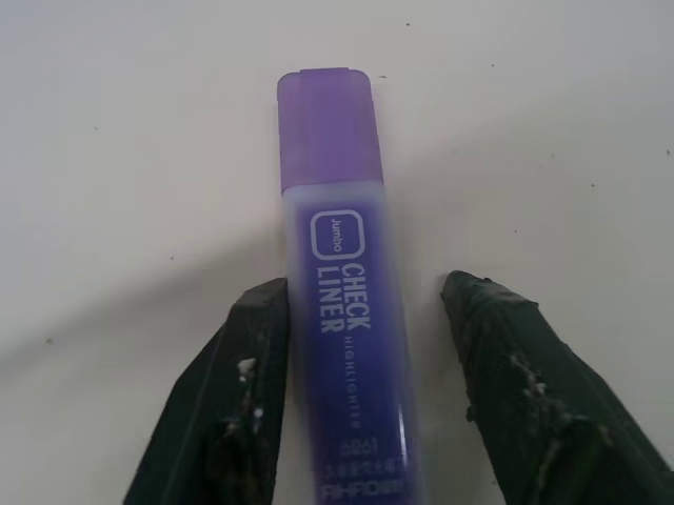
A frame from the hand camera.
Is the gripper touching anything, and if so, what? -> It seems to touch the highlighter with its left finger.
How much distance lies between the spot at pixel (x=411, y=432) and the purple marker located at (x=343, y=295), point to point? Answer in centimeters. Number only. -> 3.2
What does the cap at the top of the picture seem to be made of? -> The cap seems to be made of plastic.
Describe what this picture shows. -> A purple highlighter labelled "Check Liner" lies on a speckled white surface between two dark, worn gripper fingers.
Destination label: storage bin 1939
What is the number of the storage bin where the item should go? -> The item should go in storage bin 1939.
